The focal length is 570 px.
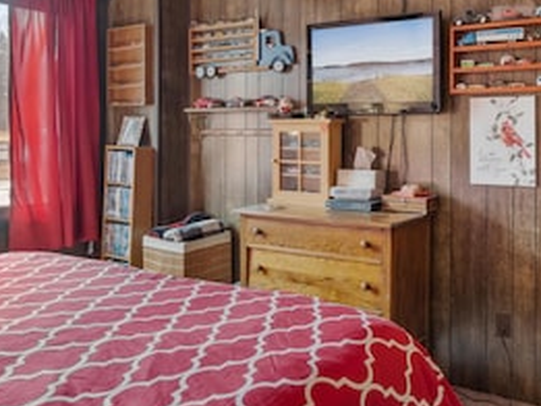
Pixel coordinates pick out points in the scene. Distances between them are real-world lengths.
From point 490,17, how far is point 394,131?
75 cm

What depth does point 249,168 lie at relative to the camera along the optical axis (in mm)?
3564

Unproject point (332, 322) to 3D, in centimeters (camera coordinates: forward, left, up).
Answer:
(154, -17, -31)

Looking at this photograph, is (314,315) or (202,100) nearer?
(314,315)

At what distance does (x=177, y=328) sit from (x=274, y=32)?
2.20 meters

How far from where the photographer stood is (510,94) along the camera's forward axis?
2.52m

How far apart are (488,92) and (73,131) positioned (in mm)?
2506

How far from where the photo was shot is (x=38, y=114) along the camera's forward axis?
3576 mm

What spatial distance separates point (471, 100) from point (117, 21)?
2418 millimetres

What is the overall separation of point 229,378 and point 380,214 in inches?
65.4

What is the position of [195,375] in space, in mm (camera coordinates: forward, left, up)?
(1279, 144, -353)

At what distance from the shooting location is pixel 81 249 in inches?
154

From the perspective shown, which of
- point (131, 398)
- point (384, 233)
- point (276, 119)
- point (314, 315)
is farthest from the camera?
point (276, 119)

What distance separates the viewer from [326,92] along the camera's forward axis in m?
3.10

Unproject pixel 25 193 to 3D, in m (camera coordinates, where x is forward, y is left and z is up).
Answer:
(3.58, 1.38, 0.08)

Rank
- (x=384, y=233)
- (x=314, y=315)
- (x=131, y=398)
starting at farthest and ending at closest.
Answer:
(x=384, y=233), (x=314, y=315), (x=131, y=398)

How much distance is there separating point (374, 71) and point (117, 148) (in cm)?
173

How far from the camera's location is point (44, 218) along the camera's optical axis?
366 centimetres

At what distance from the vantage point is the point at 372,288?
2.59m

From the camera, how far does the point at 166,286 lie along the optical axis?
1.95 meters

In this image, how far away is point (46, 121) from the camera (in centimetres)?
361

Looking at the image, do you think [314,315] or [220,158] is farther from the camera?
[220,158]

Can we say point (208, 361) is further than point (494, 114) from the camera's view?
No
